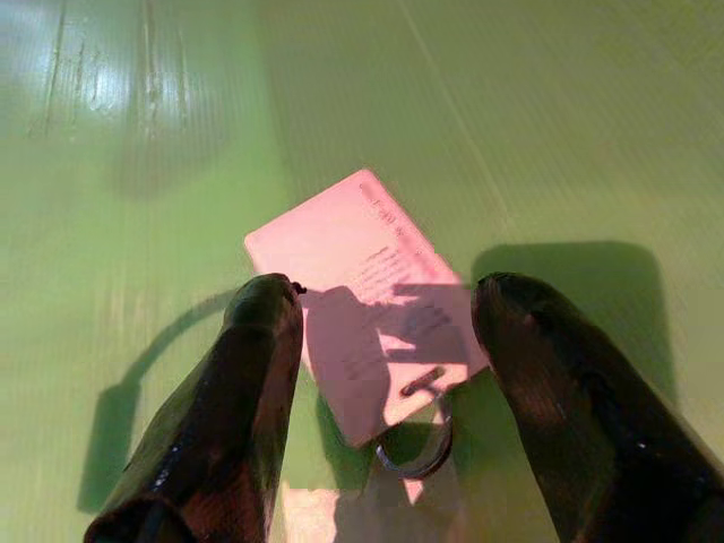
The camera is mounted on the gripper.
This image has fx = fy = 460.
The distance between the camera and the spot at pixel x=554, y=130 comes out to 14.0 centimeters.
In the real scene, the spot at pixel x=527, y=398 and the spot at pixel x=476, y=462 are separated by 3.0 centimeters, point to point.
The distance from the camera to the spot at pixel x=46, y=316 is 15.0 centimeters.
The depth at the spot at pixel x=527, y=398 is 8.6 centimeters.
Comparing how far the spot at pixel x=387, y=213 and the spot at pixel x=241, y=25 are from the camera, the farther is the spot at pixel x=241, y=25.
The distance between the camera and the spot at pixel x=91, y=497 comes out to 12.2 centimeters.
